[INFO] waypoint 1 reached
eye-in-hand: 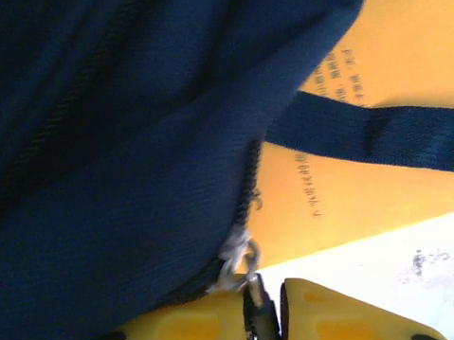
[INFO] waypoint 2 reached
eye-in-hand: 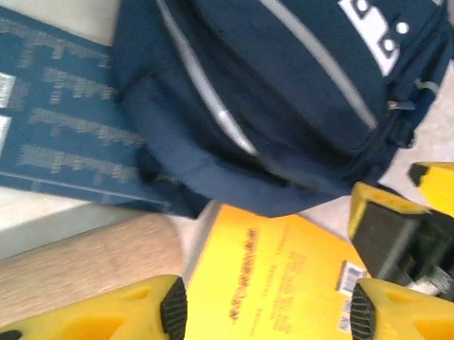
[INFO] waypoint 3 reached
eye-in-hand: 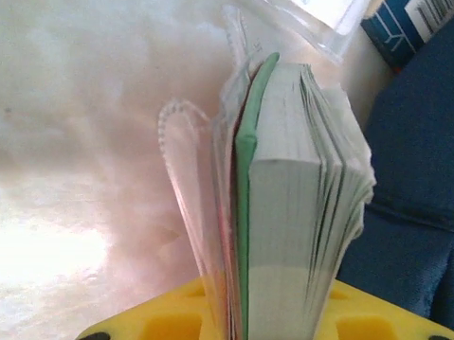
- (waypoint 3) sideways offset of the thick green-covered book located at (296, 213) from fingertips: right: 0.4 centimetres
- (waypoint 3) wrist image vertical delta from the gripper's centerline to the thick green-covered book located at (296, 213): up: 4.3 centimetres
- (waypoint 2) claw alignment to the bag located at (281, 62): right: 1.0 centimetres, then up: 0.7 centimetres
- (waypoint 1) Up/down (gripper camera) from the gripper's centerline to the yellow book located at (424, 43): up
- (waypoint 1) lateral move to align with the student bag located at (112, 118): left: 5.5 centimetres
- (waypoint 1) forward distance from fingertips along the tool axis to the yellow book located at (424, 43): 8.8 centimetres
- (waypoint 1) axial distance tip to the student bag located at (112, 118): 5.3 centimetres
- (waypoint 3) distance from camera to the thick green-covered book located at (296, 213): 5.1 centimetres
